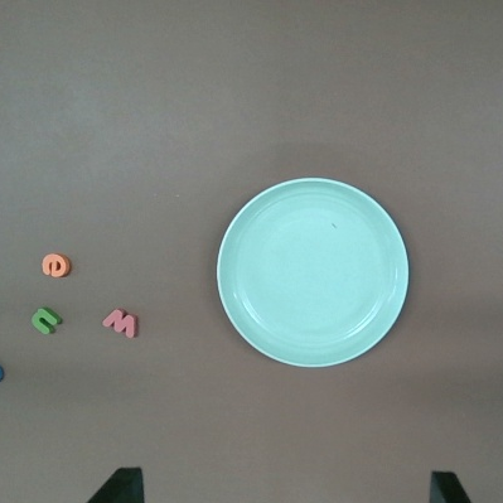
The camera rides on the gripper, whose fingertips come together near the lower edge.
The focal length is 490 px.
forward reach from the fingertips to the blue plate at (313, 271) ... 0.371m
